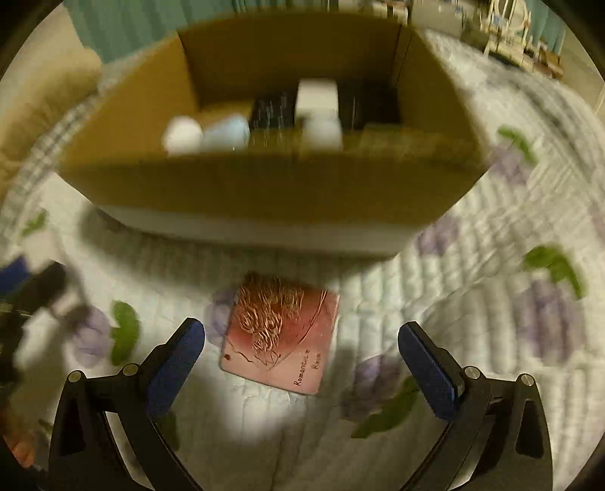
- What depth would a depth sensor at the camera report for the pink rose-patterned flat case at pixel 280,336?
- 0.142 m.
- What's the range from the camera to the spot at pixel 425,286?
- 0.143 m.
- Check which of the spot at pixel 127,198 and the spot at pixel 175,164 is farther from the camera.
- The spot at pixel 127,198.
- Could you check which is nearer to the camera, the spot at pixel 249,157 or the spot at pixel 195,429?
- The spot at pixel 249,157.
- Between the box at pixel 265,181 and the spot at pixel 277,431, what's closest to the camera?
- The box at pixel 265,181.
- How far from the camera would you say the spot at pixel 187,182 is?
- 0.076 m.
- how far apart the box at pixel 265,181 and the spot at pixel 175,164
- 0.032 m.
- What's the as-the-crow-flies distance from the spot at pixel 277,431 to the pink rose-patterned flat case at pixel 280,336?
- 0.067 m.
